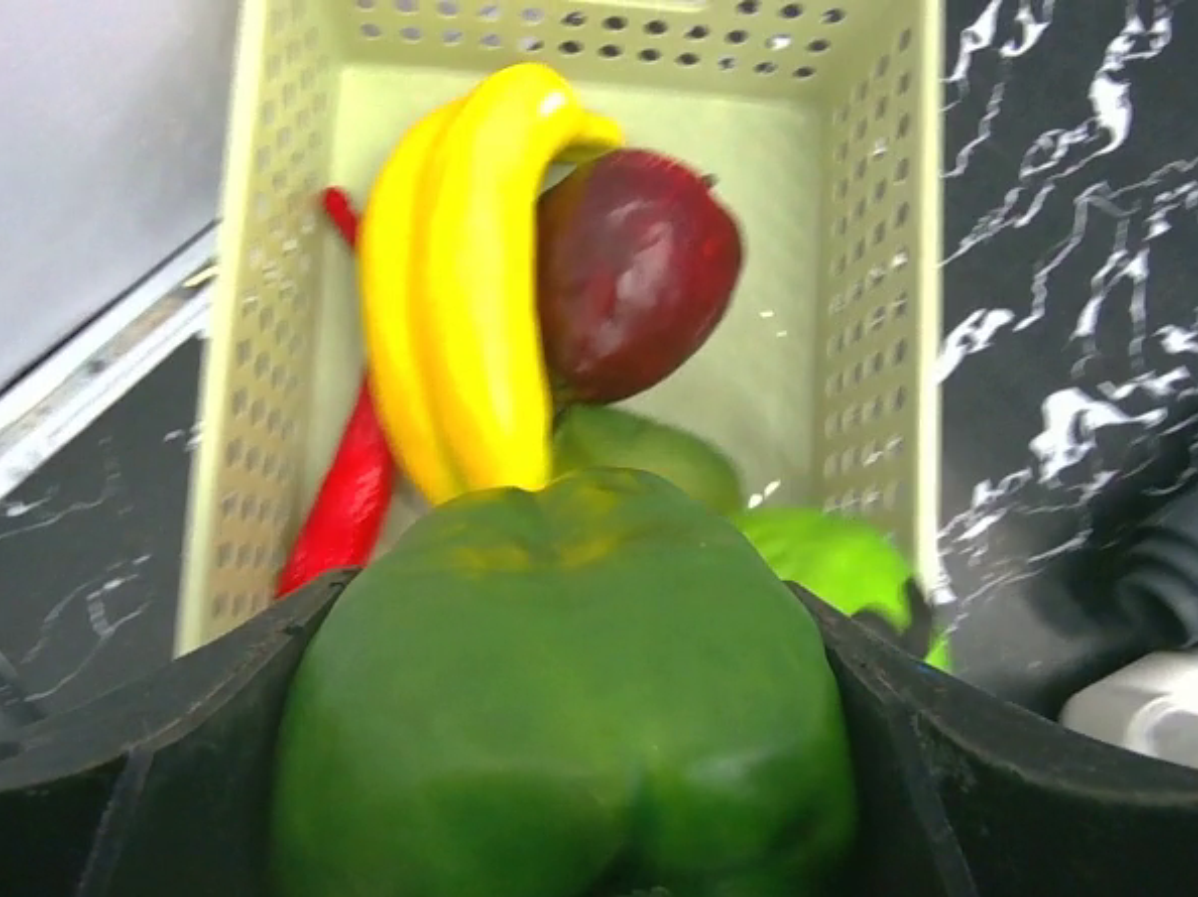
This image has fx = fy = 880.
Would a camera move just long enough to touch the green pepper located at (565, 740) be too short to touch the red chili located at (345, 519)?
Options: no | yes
yes
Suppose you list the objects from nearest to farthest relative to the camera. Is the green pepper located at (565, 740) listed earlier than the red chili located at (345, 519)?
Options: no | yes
yes
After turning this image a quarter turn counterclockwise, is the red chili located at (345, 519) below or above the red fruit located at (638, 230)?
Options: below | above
below
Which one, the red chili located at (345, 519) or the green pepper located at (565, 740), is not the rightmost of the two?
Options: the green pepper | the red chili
the red chili
